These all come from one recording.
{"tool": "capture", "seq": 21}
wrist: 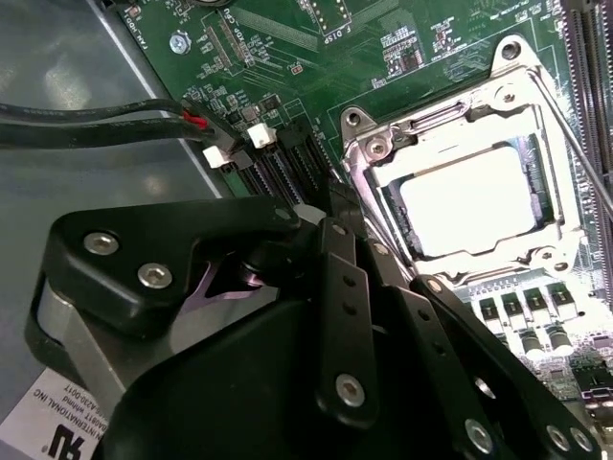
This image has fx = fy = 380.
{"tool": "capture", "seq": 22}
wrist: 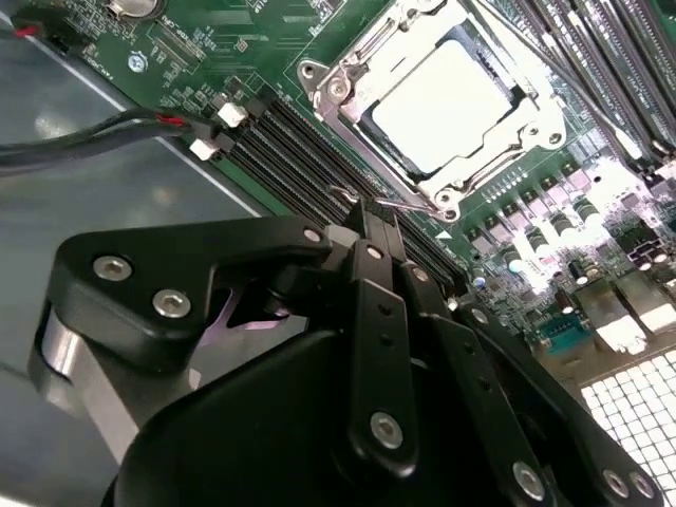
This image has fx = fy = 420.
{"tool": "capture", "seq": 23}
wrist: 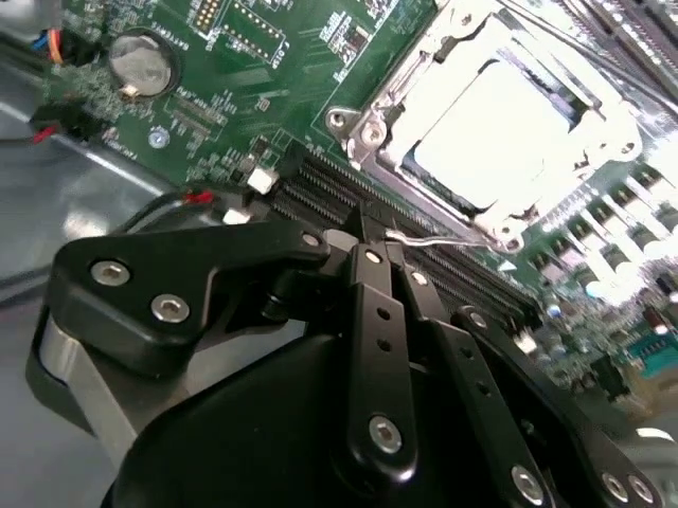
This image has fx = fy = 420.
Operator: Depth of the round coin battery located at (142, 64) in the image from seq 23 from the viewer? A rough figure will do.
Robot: Close to 0.14m.
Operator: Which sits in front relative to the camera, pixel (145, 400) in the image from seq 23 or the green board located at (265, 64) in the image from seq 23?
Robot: Pixel (145, 400) in the image from seq 23 is nearer.
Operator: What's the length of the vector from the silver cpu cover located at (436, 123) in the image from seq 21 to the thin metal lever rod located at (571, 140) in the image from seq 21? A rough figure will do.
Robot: 0.05m or so.
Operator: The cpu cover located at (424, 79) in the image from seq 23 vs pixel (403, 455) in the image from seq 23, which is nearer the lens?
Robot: pixel (403, 455) in the image from seq 23
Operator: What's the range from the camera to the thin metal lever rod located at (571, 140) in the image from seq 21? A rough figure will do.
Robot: Its depth is about 0.13m.
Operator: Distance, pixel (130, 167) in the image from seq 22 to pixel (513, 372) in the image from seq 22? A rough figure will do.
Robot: Just about 0.15m.
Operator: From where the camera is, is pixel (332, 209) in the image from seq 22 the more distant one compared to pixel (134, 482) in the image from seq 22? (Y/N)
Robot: Y
